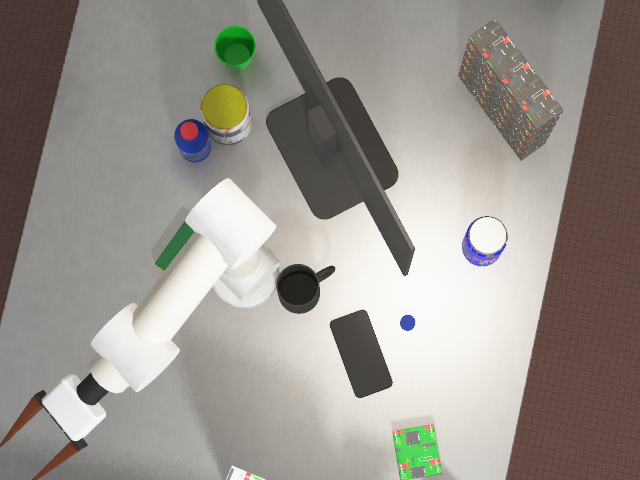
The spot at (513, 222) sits 3.57m from the camera.
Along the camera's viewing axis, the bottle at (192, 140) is 3.47m out.
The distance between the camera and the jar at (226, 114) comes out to 3.45m.
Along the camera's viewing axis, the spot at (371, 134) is 3.58m out.
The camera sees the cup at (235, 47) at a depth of 3.61m.
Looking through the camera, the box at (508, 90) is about 3.30m away.
